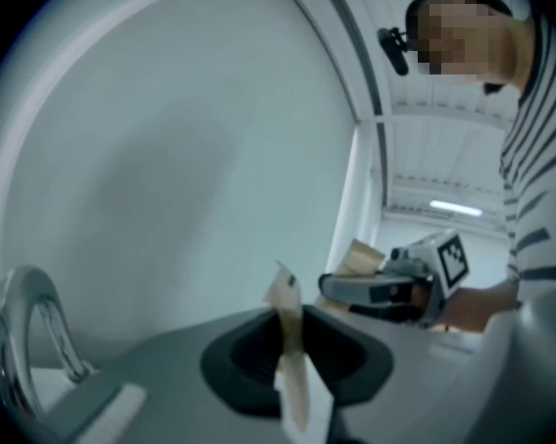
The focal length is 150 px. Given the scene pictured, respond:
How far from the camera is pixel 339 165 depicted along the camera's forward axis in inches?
42.21

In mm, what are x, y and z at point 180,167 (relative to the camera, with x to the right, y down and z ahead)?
(-220, -126, 299)

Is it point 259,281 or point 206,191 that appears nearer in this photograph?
point 206,191

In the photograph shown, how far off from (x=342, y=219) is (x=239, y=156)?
1.027 m

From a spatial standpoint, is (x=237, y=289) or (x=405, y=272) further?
(x=237, y=289)

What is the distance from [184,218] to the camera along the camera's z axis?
322 millimetres

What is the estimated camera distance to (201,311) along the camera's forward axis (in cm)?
36.3

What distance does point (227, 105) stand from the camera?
0.352 meters

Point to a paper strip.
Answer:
[287,320]

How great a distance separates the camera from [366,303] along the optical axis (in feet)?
0.430

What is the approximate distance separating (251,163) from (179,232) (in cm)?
28.8

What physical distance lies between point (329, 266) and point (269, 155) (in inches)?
39.01

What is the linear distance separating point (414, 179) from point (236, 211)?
10.715ft

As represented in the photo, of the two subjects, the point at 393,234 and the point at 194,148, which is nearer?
the point at 194,148

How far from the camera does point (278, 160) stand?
54.5cm

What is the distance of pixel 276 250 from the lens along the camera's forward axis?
59.8 cm

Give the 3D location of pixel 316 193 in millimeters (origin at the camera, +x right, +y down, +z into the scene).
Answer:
(215, -163, 814)

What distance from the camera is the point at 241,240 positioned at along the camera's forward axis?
18.16 inches
